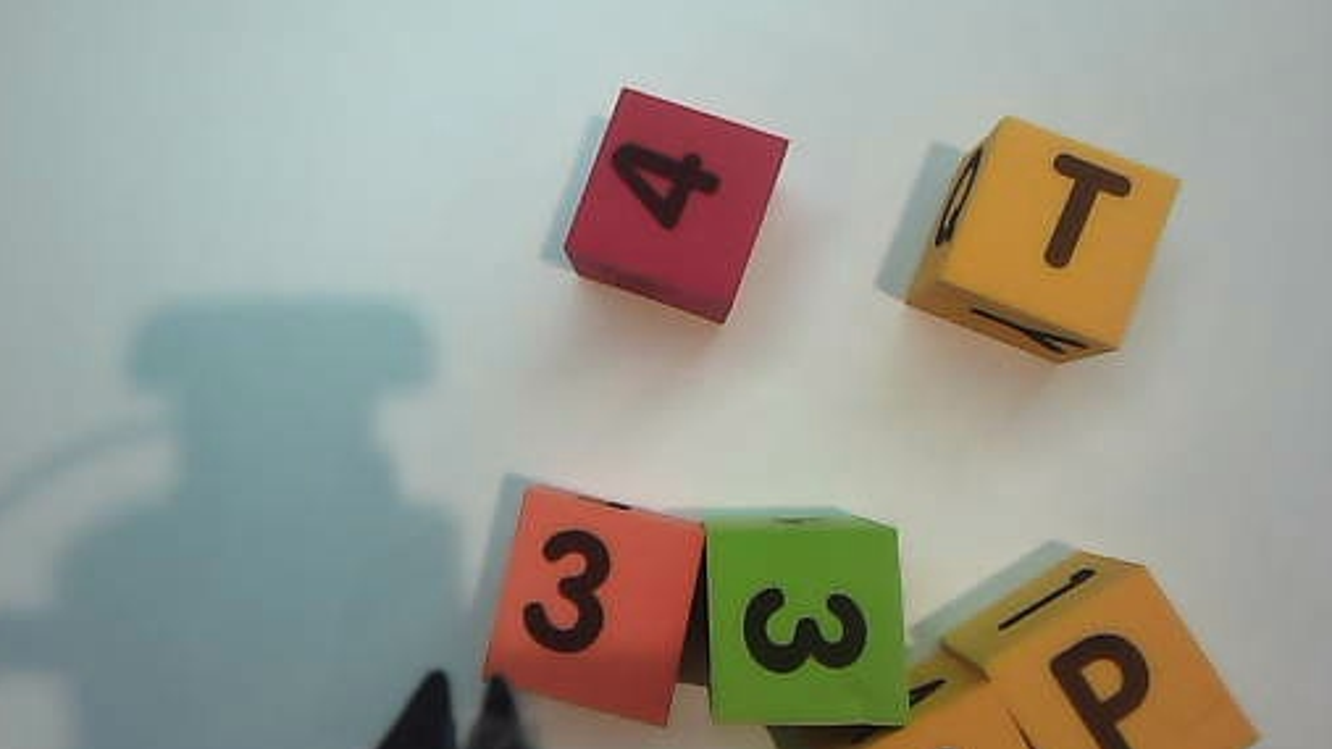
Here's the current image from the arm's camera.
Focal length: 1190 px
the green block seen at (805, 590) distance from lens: 0.316 m
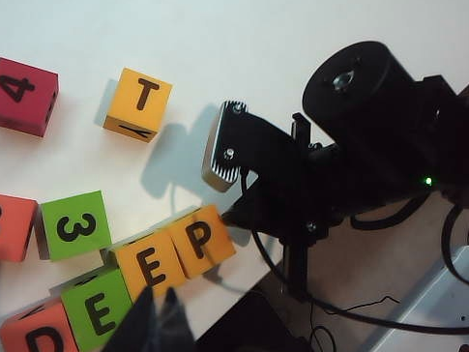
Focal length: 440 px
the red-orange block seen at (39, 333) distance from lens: 0.346 m
